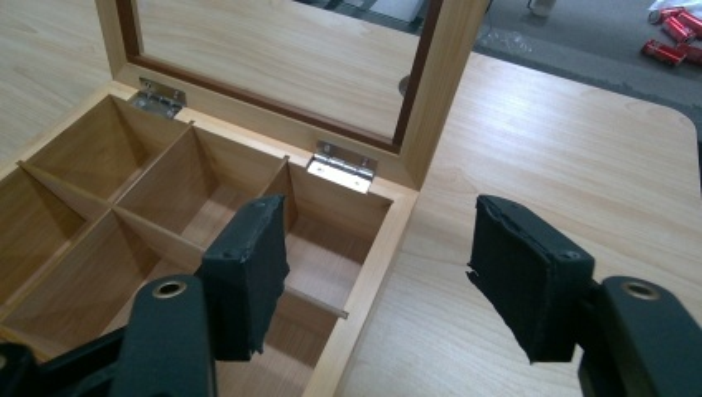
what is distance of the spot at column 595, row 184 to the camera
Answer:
roughly 30.0 centimetres
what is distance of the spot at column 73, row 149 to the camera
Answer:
roughly 23.4 centimetres
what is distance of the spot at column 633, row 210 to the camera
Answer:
roughly 28.6 centimetres
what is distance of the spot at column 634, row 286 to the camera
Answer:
roughly 6.4 centimetres
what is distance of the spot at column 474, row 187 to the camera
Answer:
roughly 29.6 centimetres
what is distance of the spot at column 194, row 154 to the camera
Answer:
roughly 24.0 centimetres
